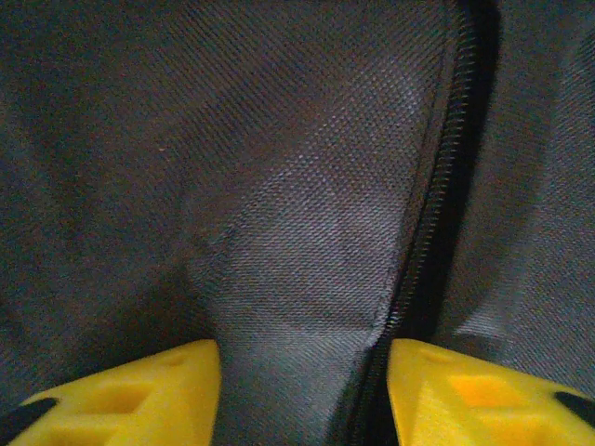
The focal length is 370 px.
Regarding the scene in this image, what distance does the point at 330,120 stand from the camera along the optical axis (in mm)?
84

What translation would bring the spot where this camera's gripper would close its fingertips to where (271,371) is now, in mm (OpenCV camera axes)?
(-9, 6, 5)

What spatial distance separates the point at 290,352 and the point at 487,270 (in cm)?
5.6

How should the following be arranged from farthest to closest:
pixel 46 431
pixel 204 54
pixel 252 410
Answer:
pixel 252 410 > pixel 204 54 > pixel 46 431

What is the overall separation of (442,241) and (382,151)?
0.096 ft

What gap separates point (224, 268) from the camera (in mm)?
91

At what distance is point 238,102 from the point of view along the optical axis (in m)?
0.081

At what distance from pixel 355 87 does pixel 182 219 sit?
0.167ft

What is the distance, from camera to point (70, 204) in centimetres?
8.8

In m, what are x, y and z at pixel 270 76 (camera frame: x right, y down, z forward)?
(-0.006, -0.032, 0.080)

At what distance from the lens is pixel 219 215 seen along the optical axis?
8.9cm

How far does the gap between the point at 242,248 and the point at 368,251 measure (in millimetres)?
31

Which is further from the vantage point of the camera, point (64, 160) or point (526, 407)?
point (64, 160)

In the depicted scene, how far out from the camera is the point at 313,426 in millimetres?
104

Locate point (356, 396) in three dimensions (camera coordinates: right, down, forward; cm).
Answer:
(1.6, 5.0, 10.3)

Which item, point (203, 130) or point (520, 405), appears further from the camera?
point (203, 130)

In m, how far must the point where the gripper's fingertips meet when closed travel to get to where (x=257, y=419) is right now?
0.027

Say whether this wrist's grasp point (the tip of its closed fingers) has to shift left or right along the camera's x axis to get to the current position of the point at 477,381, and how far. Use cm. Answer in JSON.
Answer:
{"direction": "right", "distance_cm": 3.3}

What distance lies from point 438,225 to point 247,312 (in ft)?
0.177

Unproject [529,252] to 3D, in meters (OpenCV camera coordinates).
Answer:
(0.059, 0.008, 0.092)

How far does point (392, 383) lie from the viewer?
0.089 meters

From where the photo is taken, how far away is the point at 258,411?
0.102 metres

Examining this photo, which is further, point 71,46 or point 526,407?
point 71,46

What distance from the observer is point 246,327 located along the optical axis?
0.310 feet

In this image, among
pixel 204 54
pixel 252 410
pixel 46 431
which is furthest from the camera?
pixel 252 410
